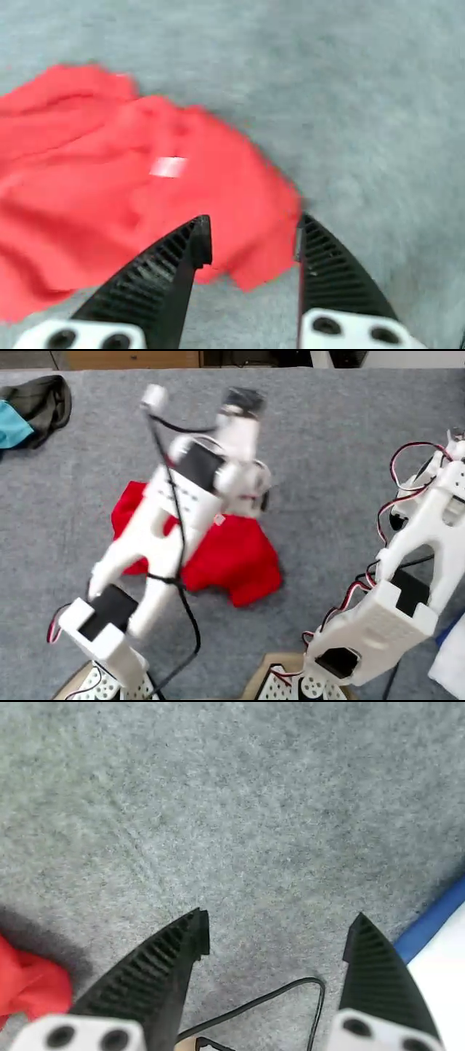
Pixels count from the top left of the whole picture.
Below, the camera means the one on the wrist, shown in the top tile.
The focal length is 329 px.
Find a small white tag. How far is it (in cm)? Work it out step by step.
Pixel: (168, 167)
Opposite edges: (152, 165), (184, 168)
Size in the image = sqrt((184 - 152)^2 + (168 - 165)^2) = 32 px
Real size: about 2.5 cm
Depth = focal length * real size / size in the image = 329 * 2.5 / 32 = 25.7 cm
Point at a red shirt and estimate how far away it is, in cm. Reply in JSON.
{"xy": [130, 189], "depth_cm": 26.3}
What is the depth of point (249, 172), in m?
0.27
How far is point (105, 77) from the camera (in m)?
0.26
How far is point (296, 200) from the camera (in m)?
0.28
